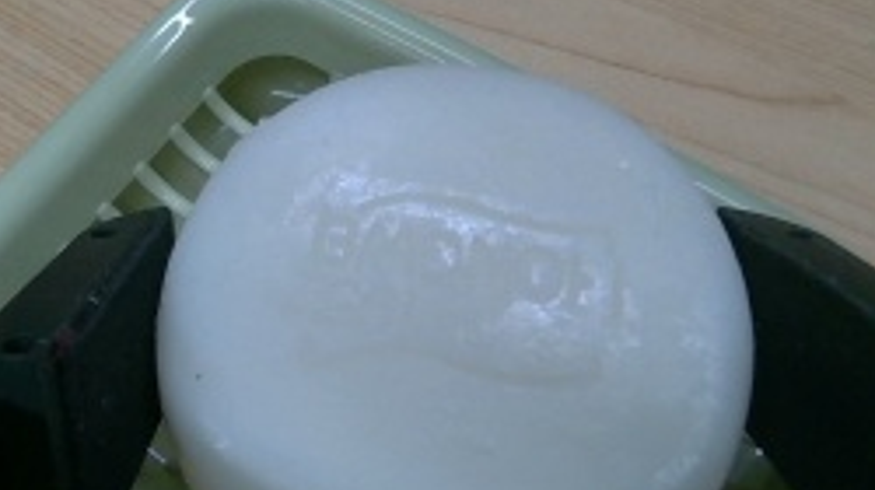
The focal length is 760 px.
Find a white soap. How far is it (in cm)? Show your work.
Position in the image: (453, 337)
Edge pixels: (162, 357), (750, 357)
Apparent span = 750 - 162 = 588 px
Real span ≈ 5.8 cm
Distance from the camera = focal length × real span / apparent span = 760 × 5.8 / 588 = 7.5 cm
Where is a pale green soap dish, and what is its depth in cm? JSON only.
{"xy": [271, 29], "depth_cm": 12.7}
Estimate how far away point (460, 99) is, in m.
0.08
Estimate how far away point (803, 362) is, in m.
0.08
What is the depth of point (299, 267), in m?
0.07
